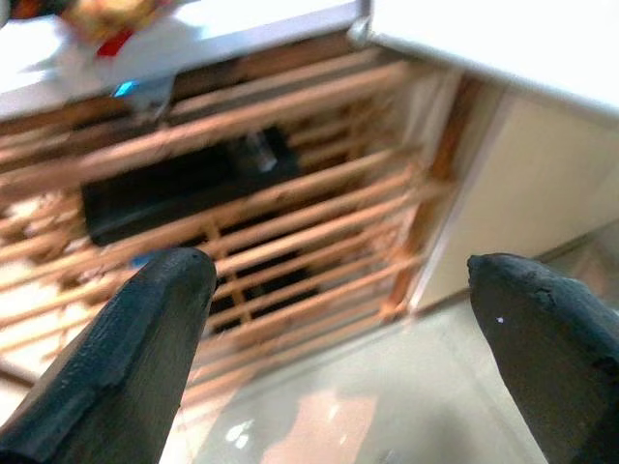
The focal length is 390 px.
Please determine how far apart the spot at pixel x=410, y=241 and the spot at pixel x=413, y=317 are. In centimetres, please. 29.6 cm
Which is at a greater distance from the camera, the spot at pixel x=515, y=139 or the spot at pixel x=515, y=274? The spot at pixel x=515, y=139
The spot at pixel x=181, y=252 is how far from the camera (centimetres)? 9.1 cm
